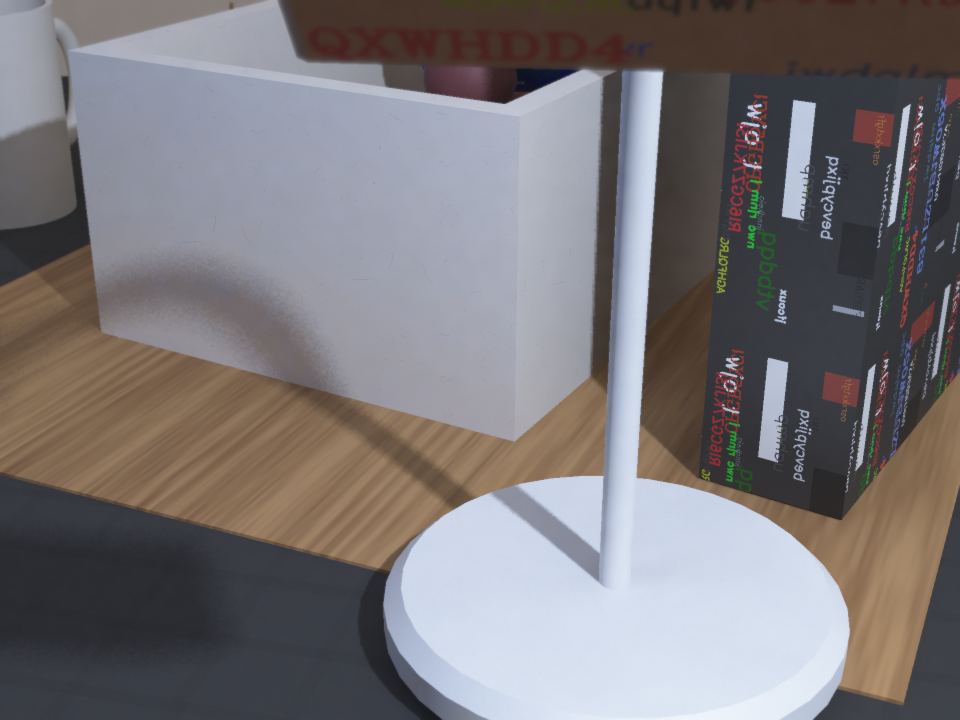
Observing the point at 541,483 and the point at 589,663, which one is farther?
the point at 541,483

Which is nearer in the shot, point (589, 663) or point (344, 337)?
point (589, 663)

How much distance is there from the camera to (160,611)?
408 millimetres

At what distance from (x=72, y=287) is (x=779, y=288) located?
348 millimetres

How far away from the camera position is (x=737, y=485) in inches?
18.53

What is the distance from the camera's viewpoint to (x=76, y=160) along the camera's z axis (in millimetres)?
831

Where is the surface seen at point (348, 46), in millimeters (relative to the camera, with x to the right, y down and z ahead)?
(-15, -37, 163)

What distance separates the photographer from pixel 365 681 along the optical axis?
379mm

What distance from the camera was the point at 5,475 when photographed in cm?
48.1

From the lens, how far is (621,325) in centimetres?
34.7

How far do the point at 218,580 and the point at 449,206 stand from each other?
15.0 cm

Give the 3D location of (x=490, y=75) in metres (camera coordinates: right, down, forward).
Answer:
(0.005, -0.126, 0.616)

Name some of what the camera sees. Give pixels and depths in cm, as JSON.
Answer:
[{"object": "mug", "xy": [34, 116], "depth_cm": 70.4}]

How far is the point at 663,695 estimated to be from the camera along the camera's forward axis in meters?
0.343

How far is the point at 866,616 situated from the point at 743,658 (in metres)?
0.066

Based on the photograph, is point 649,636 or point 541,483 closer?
point 649,636

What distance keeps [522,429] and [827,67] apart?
1.160 feet

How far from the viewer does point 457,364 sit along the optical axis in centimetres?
50.4
